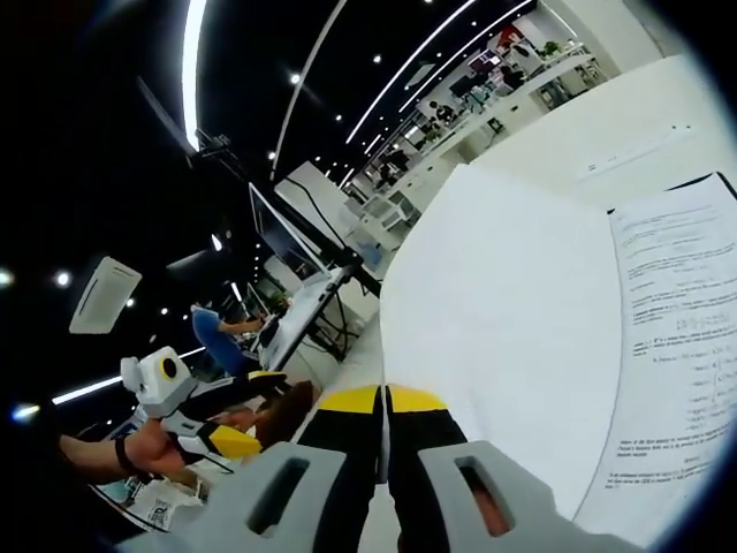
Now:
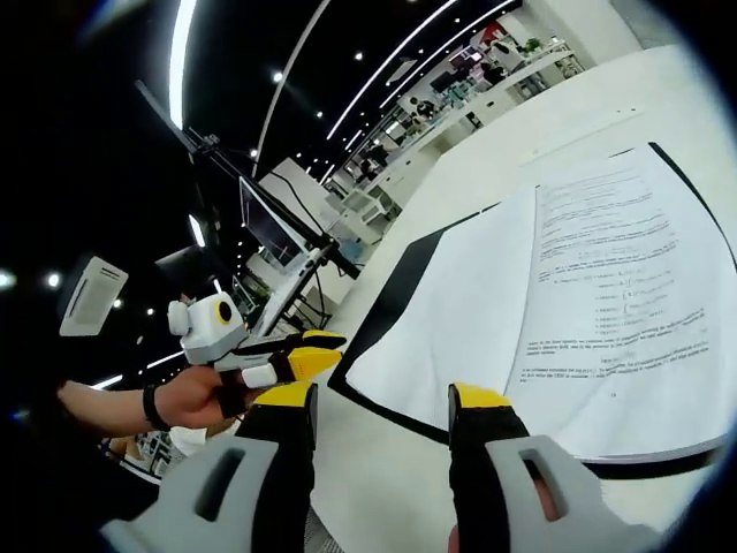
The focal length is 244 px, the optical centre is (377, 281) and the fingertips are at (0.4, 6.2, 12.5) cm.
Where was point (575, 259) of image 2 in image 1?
[673, 329]
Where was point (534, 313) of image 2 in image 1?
[627, 399]
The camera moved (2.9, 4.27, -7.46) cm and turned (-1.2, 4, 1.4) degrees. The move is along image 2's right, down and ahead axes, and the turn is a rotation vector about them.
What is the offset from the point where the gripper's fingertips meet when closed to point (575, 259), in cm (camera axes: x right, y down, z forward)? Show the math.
In image 1: (673, 329)
Lens distortion: too large to triangulate
Estimated depth ≈ 14.8 cm
Right of the camera ≈ 15.9 cm
Down from the camera ≈ -1.8 cm
Offset = (right, down, depth) - fingertips = (15.9, -1.8, 14.8) - (0.4, 6.2, 12.5) = (15.5, -8.0, 2.3) cm
Between the fingers? no
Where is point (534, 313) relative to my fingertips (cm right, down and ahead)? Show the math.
In image 1: (627, 399)
Lens distortion: too large to triangulate
Estimated depth ≈ 15.6 cm
Right of the camera ≈ 11.9 cm
Down from the camera ≈ 2.4 cm
Offset = (right, down, depth) - fingertips = (11.9, 2.4, 15.6) - (0.4, 6.2, 12.5) = (11.5, -3.8, 3.1) cm
Between the fingers? no
